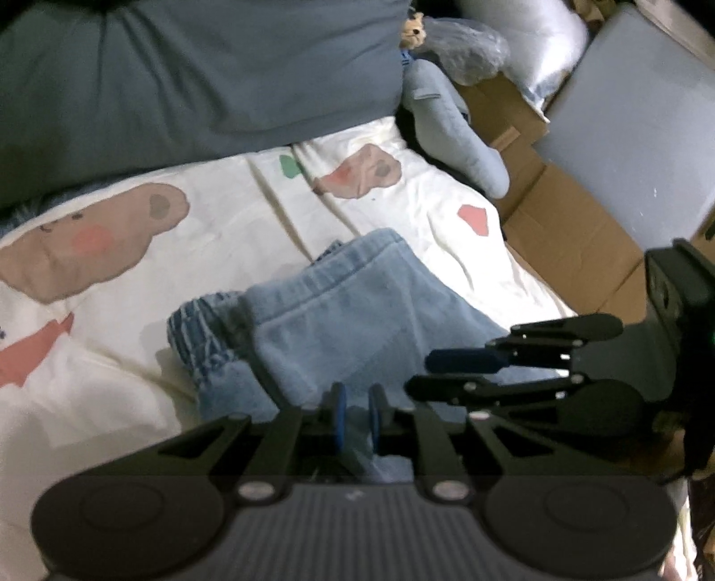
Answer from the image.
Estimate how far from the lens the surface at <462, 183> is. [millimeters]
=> 462 mm
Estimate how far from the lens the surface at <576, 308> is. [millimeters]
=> 609 mm
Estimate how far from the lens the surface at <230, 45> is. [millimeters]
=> 220 mm
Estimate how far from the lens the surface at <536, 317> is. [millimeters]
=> 416 mm
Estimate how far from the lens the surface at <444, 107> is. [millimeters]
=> 416 mm
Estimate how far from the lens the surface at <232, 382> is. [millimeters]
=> 141 mm
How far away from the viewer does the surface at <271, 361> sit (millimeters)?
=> 151 mm
